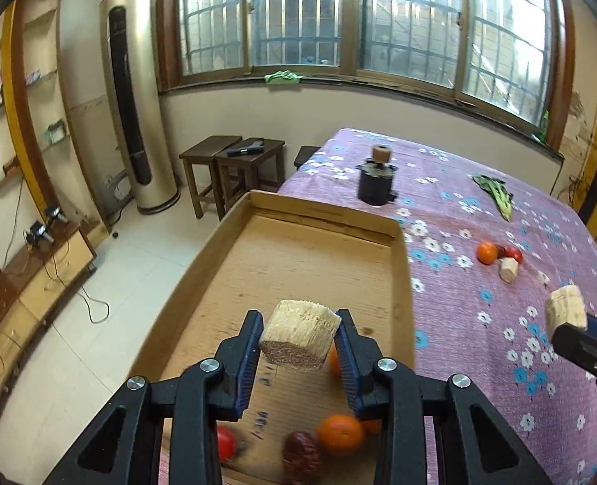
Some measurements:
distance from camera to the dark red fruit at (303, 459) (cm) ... 12
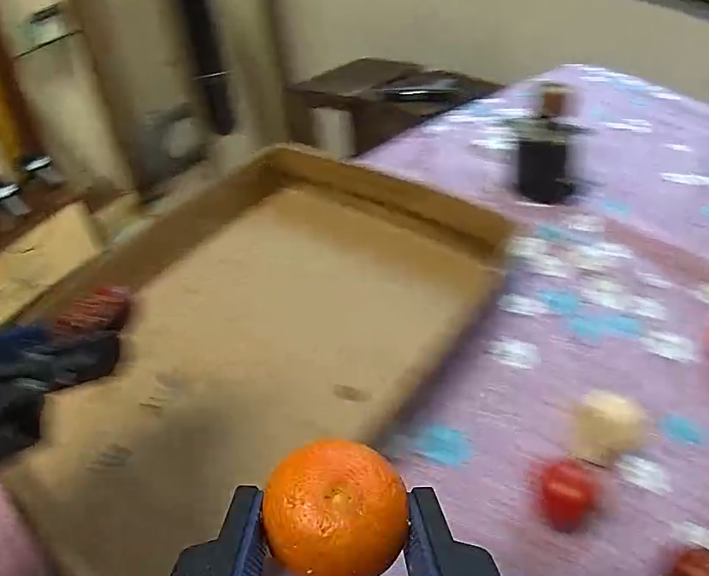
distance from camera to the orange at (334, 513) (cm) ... 10
